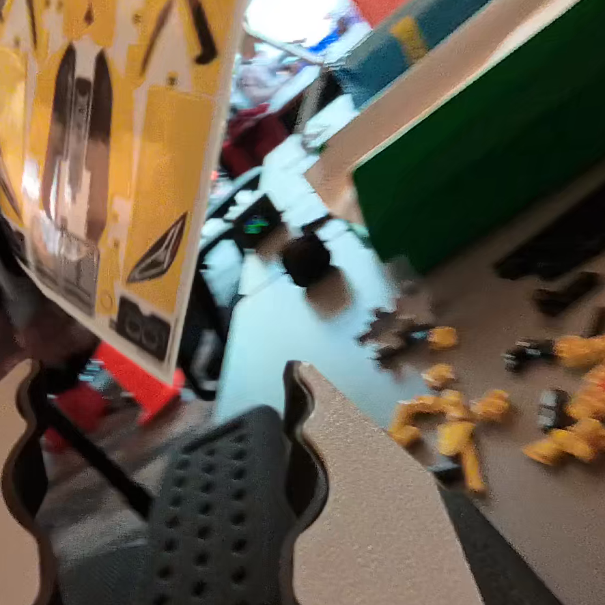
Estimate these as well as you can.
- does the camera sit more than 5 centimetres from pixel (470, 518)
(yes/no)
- yes
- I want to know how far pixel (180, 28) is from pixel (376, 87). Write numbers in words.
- one hundred eight centimetres
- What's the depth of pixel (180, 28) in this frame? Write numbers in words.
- fourteen centimetres
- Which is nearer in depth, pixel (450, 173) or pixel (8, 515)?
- pixel (8, 515)
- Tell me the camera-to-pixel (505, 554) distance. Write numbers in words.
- eight centimetres
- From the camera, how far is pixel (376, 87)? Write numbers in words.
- one hundred seventeen centimetres
